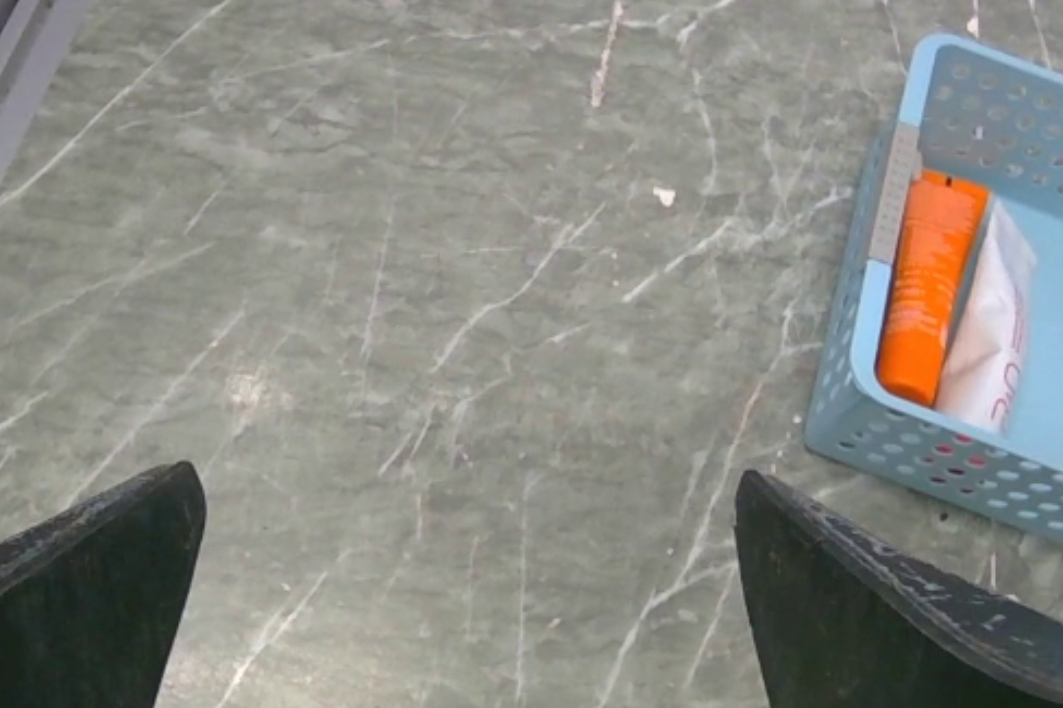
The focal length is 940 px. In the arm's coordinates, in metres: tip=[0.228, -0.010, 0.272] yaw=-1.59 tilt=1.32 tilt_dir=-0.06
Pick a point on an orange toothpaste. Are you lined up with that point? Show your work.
Orange toothpaste: at (944, 205)
Where the gripper would land, going straight down: (389, 688)
Error right in the image ≈ 0.278 m
Error up in the image ≈ 0.250 m
Image right, in the arm's axes = (cos(yaw), sin(yaw)) = (cos(-1.59), sin(-1.59)) = (-0.019, -1.000)
Image up, in the arm's axes = (-sin(yaw), cos(yaw)) = (1.000, -0.019)
Move = error right × image right + error up × image up = 0.278 × (-0.019, -1.000) + 0.250 × (1.000, -0.019) = (0.245, -0.283) m
New position = tip + move = (0.228, -0.010) + (0.245, -0.283) = (0.473, -0.293) m
Length of the move = √(0.245² + (-0.283)²) = 0.374 m
Lined up (within 0.02 m)? 0.374 ≥ 0.02, so no
